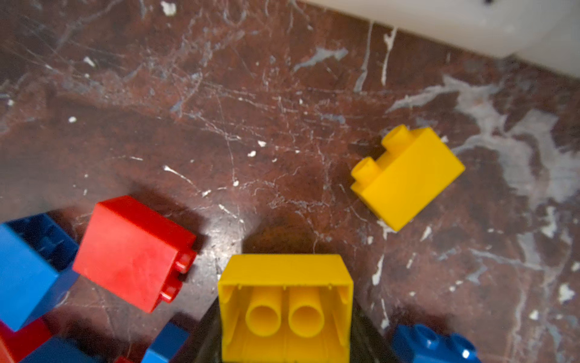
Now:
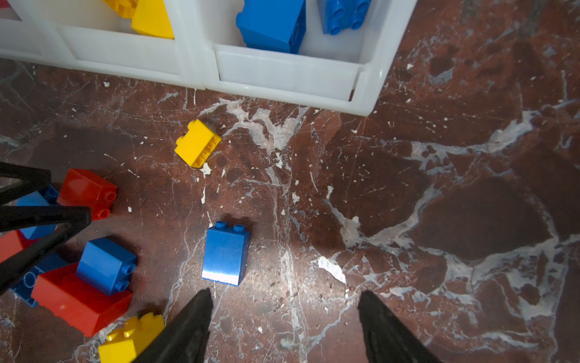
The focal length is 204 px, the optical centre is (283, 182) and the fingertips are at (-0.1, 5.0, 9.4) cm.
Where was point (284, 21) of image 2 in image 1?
out of view
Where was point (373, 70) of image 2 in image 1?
out of view
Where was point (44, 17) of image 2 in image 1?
out of view
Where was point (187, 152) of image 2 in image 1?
[391, 202]
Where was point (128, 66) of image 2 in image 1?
out of view
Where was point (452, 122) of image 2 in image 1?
out of view
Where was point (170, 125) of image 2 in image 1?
[320, 124]
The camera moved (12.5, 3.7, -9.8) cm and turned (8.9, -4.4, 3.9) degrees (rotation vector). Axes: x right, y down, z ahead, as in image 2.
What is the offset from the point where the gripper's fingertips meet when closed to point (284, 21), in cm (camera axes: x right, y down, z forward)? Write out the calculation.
In image 1: out of view, so can't triangulate
Depth ≈ 13.6 cm
Right of the camera ≈ 0.1 cm
Down from the camera ≈ -10.0 cm
Offset = (right, down, depth) - fingertips = (0.1, -10.0, 13.6) - (-0.1, 5.0, 9.4) = (0.2, -15.0, 4.2) cm
Between the fingers? no
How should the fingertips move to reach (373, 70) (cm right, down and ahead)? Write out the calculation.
In image 1: out of view, so can't triangulate
Depth ≈ 11.5 cm
Right of the camera ≈ 5.1 cm
Down from the camera ≈ -5.9 cm
Offset = (right, down, depth) - fingertips = (5.1, -5.9, 11.5) - (-0.1, 5.0, 9.4) = (5.2, -10.9, 2.1) cm
Between the fingers? no
